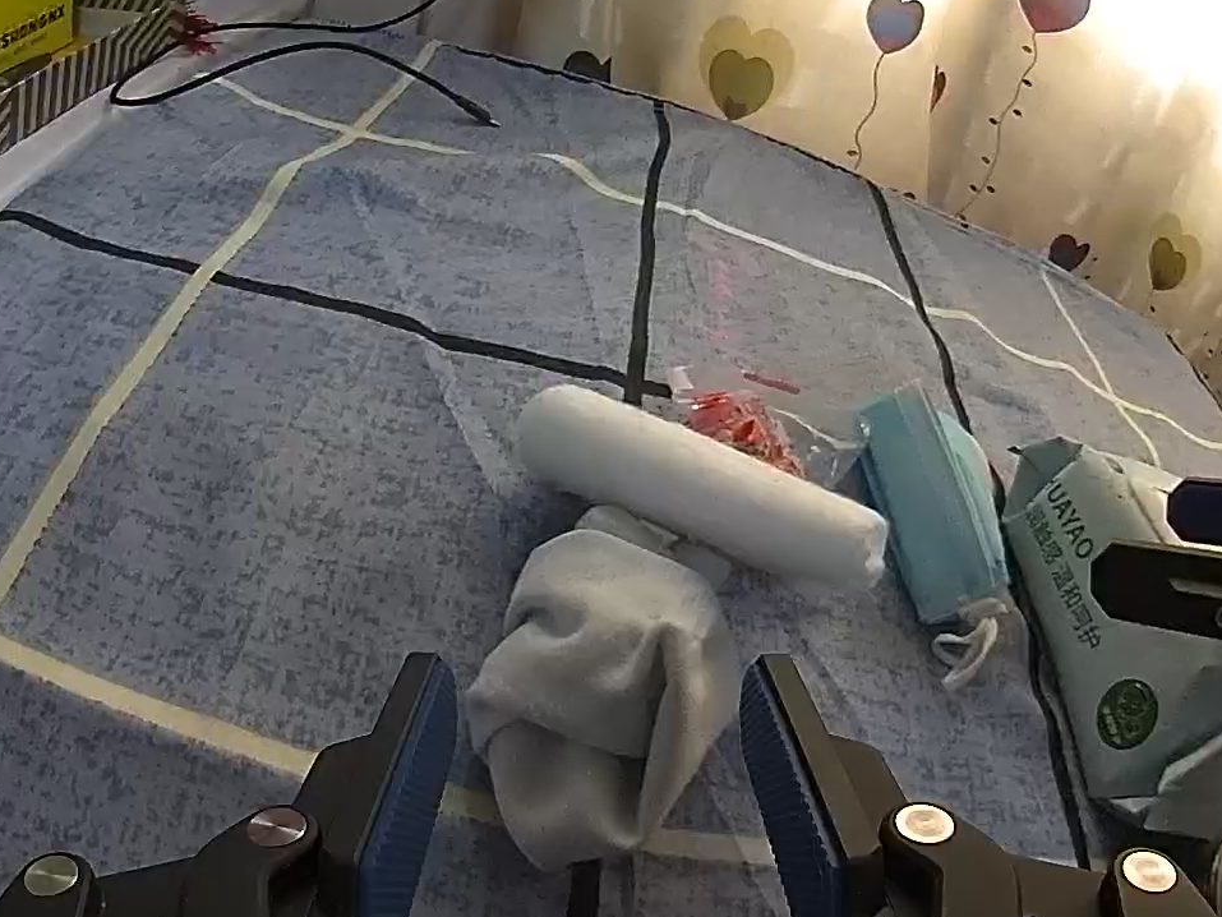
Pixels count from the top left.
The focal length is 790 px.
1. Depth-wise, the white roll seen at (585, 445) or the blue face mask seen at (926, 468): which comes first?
the white roll
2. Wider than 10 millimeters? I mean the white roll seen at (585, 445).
yes
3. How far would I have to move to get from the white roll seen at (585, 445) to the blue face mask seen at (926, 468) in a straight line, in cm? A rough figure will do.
13 centimeters
